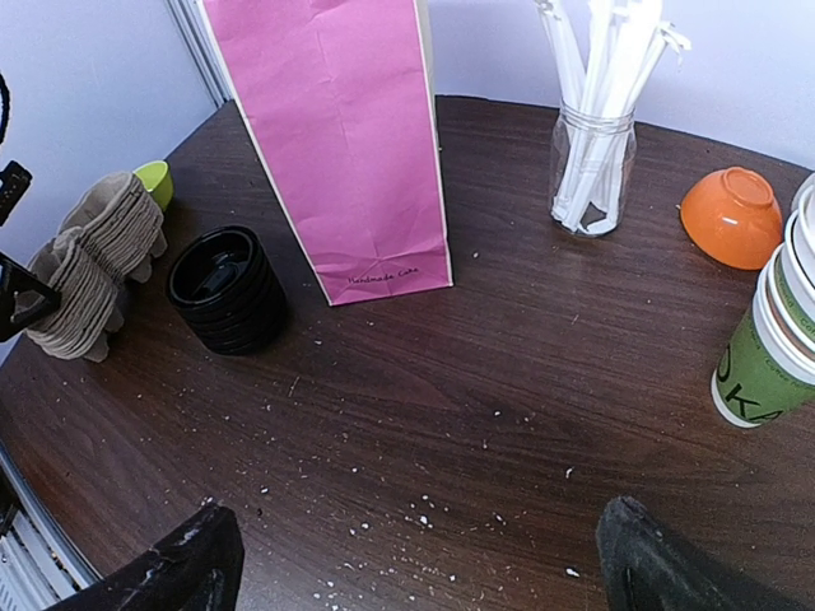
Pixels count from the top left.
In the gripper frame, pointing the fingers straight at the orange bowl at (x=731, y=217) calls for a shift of 29 centimetres to the right and 3 centimetres up.
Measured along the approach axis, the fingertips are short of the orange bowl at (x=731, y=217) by 26 centimetres.
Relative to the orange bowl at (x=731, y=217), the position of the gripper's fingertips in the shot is lower.
